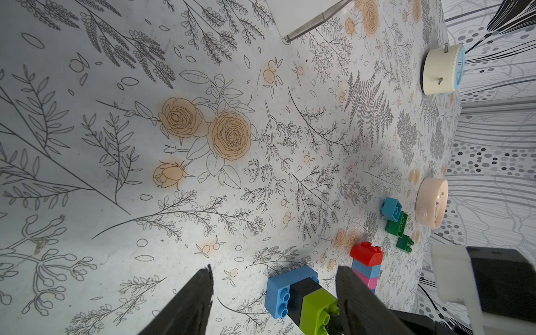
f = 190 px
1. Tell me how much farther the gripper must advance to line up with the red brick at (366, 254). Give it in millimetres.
146 millimetres
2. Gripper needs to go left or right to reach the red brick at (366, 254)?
Right
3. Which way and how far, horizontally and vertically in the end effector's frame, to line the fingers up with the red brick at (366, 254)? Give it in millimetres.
Right by 151 millimetres, down by 159 millimetres
